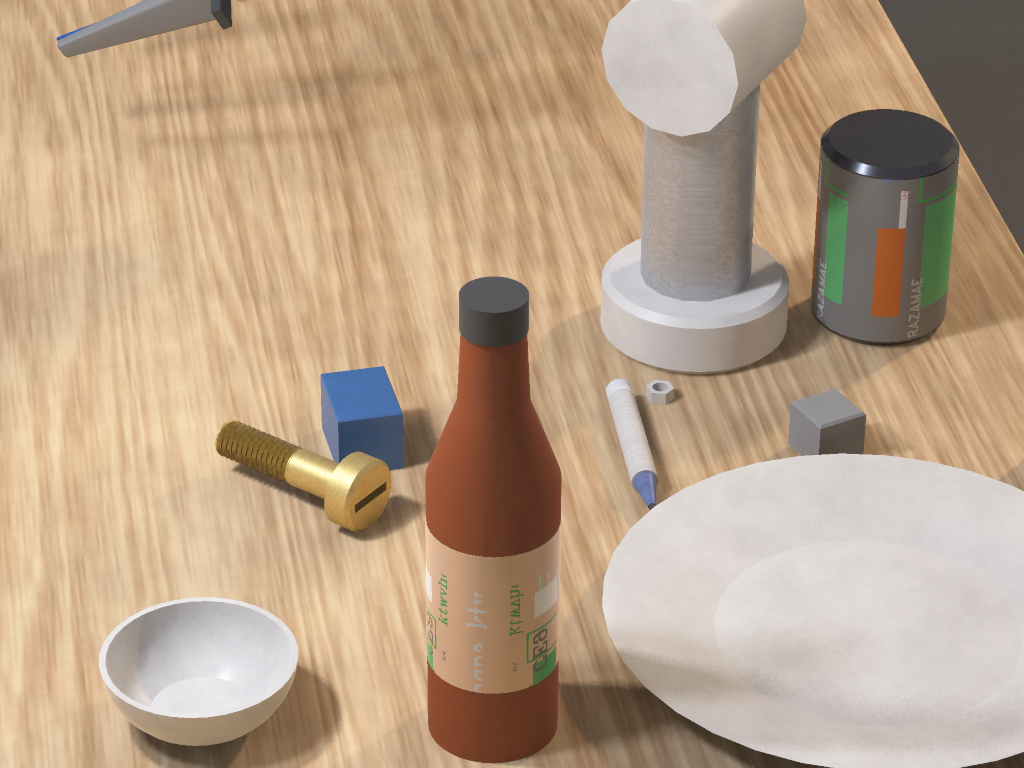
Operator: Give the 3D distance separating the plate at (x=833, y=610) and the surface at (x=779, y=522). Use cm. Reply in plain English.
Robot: distance from the plate at (x=833, y=610) to the surface at (x=779, y=522) is roughly 7 centimetres
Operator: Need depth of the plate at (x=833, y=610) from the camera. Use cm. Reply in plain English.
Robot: The distance between the lens and the plate at (x=833, y=610) is 166 centimetres.
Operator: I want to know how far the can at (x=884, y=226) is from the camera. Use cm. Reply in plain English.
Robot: Relative to the camera, the can at (x=884, y=226) sits at a depth of 183 centimetres.
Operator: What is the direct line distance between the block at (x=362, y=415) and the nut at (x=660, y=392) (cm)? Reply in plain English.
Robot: As the crow flies, the block at (x=362, y=415) to the nut at (x=660, y=392) is 17 centimetres.
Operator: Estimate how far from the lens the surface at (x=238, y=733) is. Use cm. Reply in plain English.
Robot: From where the picture was taken, the surface at (x=238, y=733) is about 156 centimetres away.
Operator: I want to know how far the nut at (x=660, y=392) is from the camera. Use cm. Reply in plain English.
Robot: The range from the camera to the nut at (x=660, y=392) is 182 centimetres.
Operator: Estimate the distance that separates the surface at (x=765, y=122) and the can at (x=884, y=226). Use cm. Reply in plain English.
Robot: The Euclidean distance from the surface at (x=765, y=122) to the can at (x=884, y=226) measures 27 centimetres.
